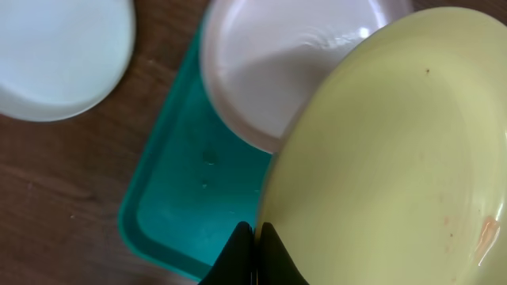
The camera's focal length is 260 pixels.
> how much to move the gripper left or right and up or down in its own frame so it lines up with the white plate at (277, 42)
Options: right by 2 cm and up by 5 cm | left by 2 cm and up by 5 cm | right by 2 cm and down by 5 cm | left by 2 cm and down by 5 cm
right by 2 cm and up by 5 cm
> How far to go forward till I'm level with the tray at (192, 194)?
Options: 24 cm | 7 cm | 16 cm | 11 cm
16 cm
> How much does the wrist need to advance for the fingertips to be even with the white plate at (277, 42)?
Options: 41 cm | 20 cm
20 cm
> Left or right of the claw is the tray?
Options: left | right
left
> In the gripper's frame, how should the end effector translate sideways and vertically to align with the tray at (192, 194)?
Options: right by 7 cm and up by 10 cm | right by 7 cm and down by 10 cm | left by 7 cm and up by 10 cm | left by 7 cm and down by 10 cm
left by 7 cm and down by 10 cm
